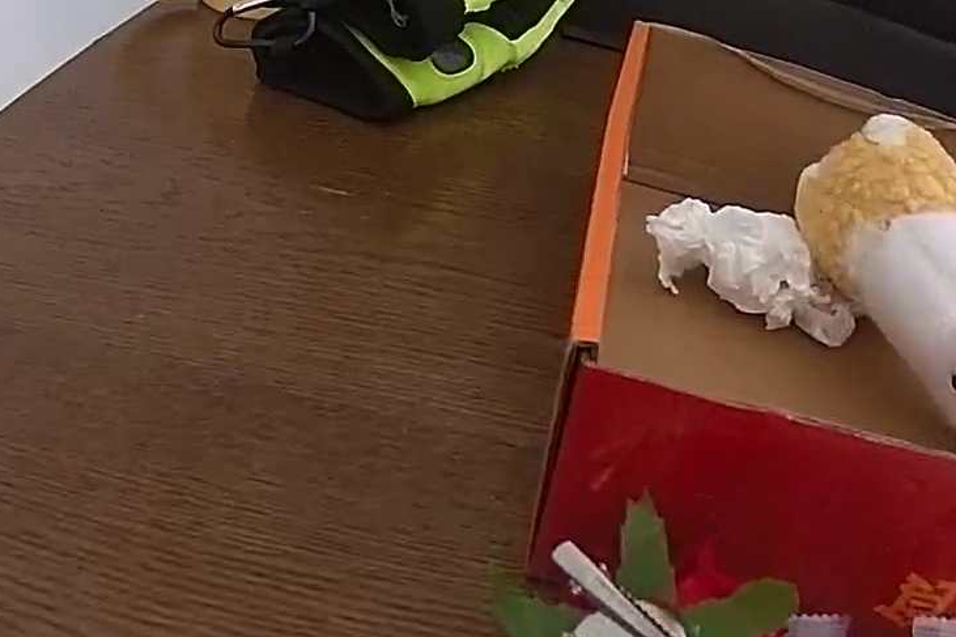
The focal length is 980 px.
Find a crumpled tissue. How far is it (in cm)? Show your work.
Position in the image: (738, 260)
Edge pixels: (644, 220), (831, 293)
Size in the image = sqrt((831 - 644)^2 + (293 - 220)^2) = 201 px
Actual size: about 6.9 cm
Depth = focal length * actual size / size in the image = 980 * 6.9 / 201 = 33.6 cm
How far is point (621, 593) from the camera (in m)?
0.20
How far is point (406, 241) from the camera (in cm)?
34.1
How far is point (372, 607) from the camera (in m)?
0.22
